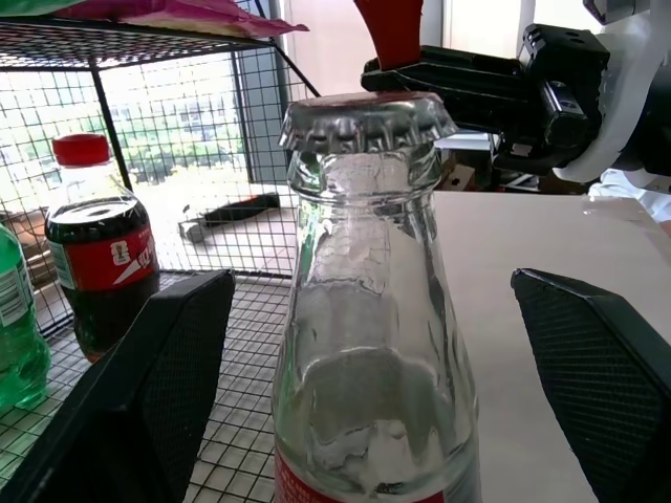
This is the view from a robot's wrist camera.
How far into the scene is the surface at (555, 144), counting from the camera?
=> It's roughly 14.8 cm from the lens.
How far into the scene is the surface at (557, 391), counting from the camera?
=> Looks like 8.2 cm.
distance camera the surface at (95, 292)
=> Close to 25.0 cm.
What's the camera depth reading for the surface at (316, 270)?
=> About 9.4 cm.
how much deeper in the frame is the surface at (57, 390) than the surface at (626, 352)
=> Around 20.0 cm, I think.
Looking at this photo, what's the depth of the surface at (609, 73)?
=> That's 14.7 cm.
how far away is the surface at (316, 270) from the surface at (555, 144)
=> Somewhere around 10.8 cm.
